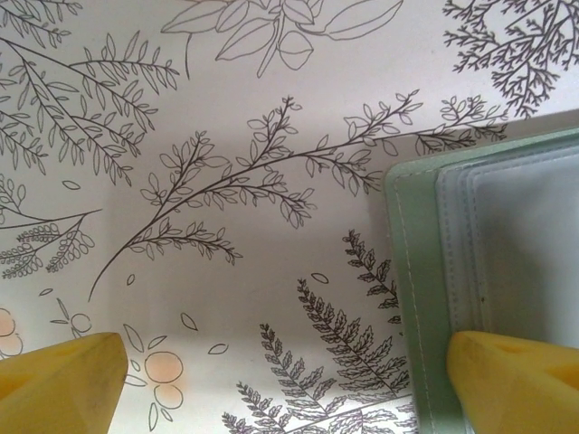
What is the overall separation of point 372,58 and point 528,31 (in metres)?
0.038

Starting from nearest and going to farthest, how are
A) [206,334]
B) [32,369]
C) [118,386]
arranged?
[32,369] → [118,386] → [206,334]

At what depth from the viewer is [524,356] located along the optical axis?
75 millimetres

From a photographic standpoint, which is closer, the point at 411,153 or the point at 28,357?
the point at 28,357

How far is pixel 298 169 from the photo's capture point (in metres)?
0.098

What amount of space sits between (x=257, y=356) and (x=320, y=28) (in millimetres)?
95

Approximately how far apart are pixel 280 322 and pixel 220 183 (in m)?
0.044

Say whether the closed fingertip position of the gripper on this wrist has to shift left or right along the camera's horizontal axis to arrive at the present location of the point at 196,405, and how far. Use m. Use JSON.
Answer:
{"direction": "left", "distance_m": 0.032}

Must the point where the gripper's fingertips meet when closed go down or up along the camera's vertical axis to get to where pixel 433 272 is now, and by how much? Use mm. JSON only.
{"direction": "up", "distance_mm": 20}

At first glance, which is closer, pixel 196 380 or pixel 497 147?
pixel 497 147

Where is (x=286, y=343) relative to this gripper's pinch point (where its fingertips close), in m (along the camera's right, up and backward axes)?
(-0.004, -0.003, -0.011)

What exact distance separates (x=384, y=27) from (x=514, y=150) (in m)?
0.045

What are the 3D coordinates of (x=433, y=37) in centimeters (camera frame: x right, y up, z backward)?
(3.6, 4.6, -8.9)

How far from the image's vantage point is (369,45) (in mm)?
91

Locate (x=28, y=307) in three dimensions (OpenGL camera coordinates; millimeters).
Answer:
(-87, -30, -114)

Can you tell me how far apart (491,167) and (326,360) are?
6.9cm

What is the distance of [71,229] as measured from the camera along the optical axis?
10.9cm

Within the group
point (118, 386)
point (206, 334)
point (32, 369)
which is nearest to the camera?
point (32, 369)

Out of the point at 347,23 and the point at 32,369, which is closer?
the point at 32,369

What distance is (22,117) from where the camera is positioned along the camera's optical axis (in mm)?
106

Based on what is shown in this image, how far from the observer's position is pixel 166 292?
0.107 meters

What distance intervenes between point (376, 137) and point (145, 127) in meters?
0.066

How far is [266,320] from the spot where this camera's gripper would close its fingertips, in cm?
1.5

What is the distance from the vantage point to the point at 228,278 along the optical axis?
0.342 ft

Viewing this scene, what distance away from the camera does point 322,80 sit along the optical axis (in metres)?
0.094

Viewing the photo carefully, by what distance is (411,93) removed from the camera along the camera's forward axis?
0.300ft

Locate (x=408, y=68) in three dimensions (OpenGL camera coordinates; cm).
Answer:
(3.0, 3.9, -9.1)
